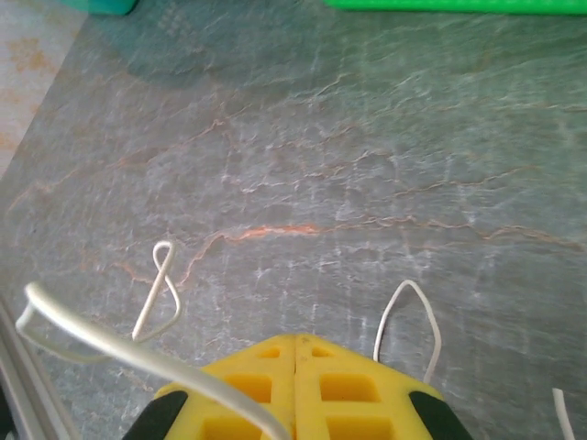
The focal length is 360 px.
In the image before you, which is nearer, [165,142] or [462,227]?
[462,227]

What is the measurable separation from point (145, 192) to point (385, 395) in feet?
0.911

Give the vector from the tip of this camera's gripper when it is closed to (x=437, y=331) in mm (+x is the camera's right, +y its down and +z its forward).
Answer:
(55, 10, 49)

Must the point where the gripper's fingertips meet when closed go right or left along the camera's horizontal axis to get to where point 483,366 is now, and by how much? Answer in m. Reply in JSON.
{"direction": "right", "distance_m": 0.068}

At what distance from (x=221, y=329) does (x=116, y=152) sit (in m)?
0.236

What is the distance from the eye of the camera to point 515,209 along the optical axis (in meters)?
0.140

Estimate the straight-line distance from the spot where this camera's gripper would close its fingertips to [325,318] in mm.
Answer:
80

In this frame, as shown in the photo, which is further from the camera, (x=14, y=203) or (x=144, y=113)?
(x=14, y=203)

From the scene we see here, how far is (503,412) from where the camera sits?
122 millimetres

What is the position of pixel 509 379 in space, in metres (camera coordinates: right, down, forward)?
(0.074, 0.057, 0.124)

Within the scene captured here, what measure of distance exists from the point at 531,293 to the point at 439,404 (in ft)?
0.302

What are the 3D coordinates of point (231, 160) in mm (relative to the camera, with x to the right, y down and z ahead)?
(-45, -39, 247)

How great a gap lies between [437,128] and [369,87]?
51 mm

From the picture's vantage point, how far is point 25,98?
1.860ft

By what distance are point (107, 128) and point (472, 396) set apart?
398 mm

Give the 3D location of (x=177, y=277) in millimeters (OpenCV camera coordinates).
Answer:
(-80, 40, 240)

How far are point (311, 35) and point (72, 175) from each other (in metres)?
0.307

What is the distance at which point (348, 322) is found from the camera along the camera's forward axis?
0.164 meters

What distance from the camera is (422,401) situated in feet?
0.200

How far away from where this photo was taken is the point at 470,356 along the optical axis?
13.3cm

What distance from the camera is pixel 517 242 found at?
0.136 metres

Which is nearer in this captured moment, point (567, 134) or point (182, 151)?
point (567, 134)

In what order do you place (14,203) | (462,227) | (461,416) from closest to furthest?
(461,416), (462,227), (14,203)

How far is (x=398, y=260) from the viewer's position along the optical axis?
6.30 inches

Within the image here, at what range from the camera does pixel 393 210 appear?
0.554ft

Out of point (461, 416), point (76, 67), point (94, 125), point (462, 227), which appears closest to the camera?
point (461, 416)

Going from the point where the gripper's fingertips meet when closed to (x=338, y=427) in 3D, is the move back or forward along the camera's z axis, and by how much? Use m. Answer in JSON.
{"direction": "back", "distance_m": 0.035}
